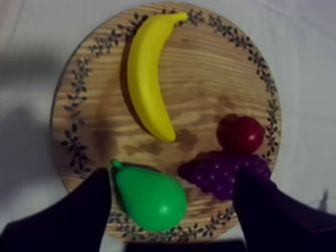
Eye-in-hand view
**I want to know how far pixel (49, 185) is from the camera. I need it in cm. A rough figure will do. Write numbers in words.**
twenty-seven centimetres

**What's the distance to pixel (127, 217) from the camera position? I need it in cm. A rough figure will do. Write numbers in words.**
thirty centimetres

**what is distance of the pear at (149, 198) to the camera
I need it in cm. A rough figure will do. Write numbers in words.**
twenty-six centimetres

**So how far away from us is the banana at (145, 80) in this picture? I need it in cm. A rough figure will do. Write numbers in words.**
twenty-seven centimetres

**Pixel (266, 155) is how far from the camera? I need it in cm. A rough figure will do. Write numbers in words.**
thirty-eight centimetres

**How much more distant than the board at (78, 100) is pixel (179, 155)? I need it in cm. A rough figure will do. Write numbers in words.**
six centimetres

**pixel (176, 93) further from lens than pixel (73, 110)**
yep

